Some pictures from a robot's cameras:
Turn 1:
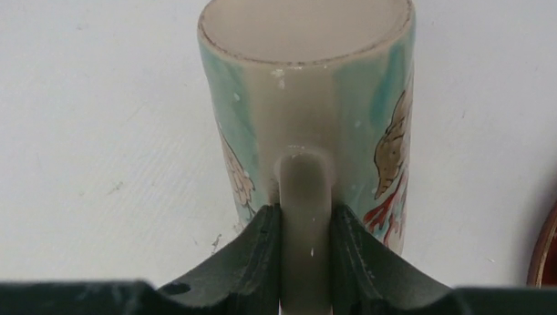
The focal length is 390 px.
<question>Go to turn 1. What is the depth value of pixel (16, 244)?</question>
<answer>Approximately 27.5 centimeters.</answer>
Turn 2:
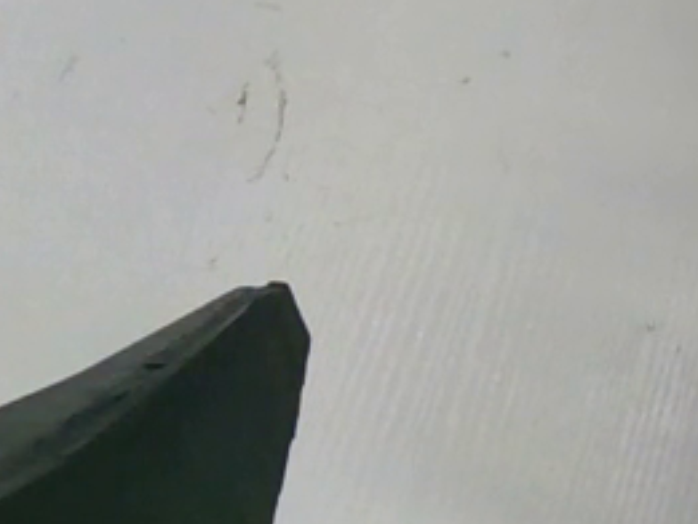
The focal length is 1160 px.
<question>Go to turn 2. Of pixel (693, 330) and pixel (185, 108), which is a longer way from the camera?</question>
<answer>I think pixel (185, 108).</answer>
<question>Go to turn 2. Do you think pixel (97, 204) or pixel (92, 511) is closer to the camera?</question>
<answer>Pixel (92, 511) is closer to the camera.</answer>
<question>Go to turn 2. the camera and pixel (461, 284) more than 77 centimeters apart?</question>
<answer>No</answer>
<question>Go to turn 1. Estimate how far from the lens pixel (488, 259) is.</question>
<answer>Close to 24.4 centimeters.</answer>
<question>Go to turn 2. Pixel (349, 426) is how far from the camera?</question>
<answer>About 40.2 centimeters from the camera.</answer>
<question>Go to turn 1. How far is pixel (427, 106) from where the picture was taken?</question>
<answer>Its depth is about 26.5 centimeters.</answer>
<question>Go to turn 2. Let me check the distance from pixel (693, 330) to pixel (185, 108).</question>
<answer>Roughly 20.7 centimeters in a straight line.</answer>
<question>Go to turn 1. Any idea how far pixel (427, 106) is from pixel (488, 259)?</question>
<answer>About 11.0 centimeters apart.</answer>
